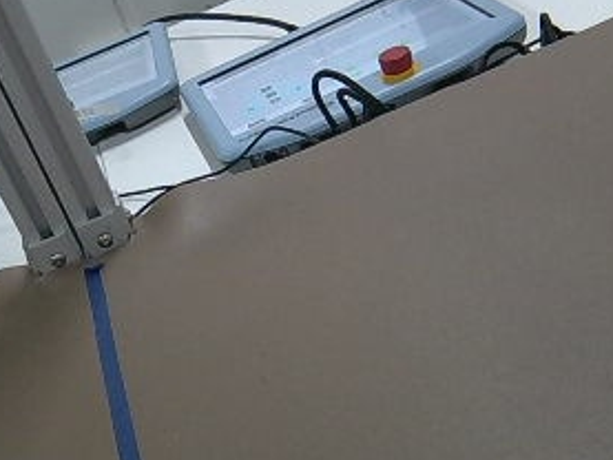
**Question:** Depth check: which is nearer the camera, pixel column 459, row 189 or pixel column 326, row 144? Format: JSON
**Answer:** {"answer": "pixel column 459, row 189"}

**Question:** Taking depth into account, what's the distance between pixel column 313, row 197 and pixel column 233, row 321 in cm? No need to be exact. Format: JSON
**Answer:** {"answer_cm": 12}

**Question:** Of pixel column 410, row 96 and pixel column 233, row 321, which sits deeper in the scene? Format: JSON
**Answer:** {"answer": "pixel column 410, row 96"}

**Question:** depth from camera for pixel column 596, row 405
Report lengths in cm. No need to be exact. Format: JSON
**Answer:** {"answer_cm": 42}

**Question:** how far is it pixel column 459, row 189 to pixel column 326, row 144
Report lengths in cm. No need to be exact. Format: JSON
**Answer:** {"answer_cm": 12}

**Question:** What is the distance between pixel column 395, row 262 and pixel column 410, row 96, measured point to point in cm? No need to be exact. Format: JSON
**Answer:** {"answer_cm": 38}

